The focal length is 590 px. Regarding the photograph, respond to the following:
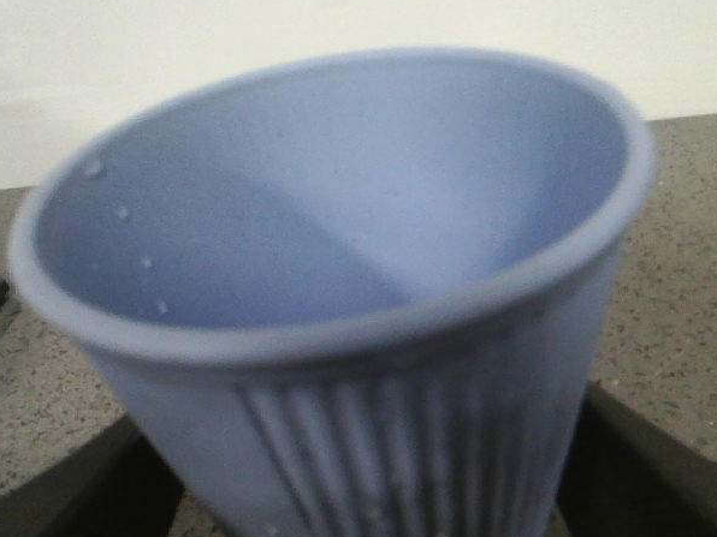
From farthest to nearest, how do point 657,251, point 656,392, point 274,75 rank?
point 657,251, point 656,392, point 274,75

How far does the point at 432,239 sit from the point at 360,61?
0.120 feet

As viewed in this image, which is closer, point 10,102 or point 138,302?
point 138,302

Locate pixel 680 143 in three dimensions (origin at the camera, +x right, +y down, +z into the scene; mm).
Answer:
(160, -62, 295)

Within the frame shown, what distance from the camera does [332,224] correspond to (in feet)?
0.393

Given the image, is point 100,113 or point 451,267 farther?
point 100,113

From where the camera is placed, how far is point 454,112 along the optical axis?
105 mm

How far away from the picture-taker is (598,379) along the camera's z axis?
0.183 meters

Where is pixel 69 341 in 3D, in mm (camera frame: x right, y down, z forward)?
(-112, 28, 232)

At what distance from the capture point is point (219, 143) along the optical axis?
10.5cm

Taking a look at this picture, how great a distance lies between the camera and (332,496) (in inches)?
2.60

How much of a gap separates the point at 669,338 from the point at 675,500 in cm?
13.5

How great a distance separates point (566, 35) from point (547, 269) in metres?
0.268

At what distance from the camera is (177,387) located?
2.27 inches

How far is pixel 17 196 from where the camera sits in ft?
1.120

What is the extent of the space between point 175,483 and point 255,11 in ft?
0.809

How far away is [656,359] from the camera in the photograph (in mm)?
186

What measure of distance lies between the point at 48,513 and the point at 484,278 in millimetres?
79

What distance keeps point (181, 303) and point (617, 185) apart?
7.1 centimetres

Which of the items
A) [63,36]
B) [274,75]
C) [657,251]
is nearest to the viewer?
[274,75]

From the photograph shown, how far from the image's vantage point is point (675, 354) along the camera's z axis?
0.612ft

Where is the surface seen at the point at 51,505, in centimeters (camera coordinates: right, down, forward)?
(-3.6, 2.8, 7.1)

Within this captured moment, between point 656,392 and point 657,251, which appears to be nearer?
point 656,392
